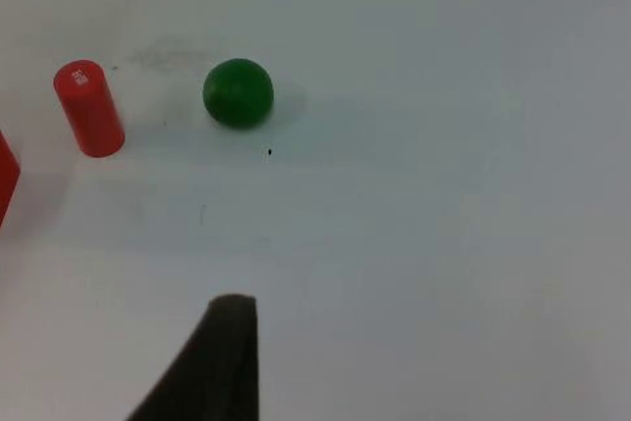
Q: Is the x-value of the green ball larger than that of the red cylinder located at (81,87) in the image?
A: yes
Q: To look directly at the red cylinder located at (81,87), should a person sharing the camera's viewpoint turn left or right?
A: left
